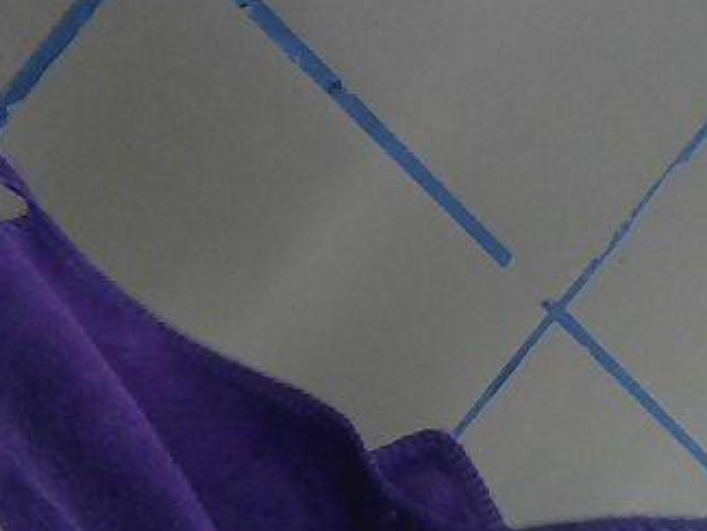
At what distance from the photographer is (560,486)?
0.801 m

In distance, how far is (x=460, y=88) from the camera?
558 mm

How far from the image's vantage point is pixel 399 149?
0.552 m

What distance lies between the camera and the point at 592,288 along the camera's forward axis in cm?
70.8

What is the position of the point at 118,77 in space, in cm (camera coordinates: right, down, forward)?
(-10.3, -8.3, 44.3)

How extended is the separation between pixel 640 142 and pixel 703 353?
0.806ft

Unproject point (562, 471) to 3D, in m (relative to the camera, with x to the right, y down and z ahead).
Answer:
(0.163, 0.161, 0.793)

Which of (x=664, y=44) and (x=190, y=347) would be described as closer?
(x=190, y=347)

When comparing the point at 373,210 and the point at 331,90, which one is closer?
the point at 331,90

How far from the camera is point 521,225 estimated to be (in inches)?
25.01

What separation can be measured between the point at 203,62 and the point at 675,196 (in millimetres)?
387

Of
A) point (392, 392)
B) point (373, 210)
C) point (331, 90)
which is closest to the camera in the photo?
point (331, 90)

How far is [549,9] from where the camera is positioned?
567 mm

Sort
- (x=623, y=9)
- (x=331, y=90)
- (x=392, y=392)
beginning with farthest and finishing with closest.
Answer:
(x=392, y=392) → (x=623, y=9) → (x=331, y=90)

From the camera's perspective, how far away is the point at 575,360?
0.736 metres

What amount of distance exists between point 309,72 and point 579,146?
212mm

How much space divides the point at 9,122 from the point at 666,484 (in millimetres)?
681

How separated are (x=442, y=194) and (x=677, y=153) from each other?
201 mm

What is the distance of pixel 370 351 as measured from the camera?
612 mm

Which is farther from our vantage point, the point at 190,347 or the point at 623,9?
the point at 623,9

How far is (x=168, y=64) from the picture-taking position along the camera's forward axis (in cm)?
45.4

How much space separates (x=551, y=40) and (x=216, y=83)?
0.210 m

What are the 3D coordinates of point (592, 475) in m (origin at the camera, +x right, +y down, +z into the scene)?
(0.193, 0.170, 0.822)
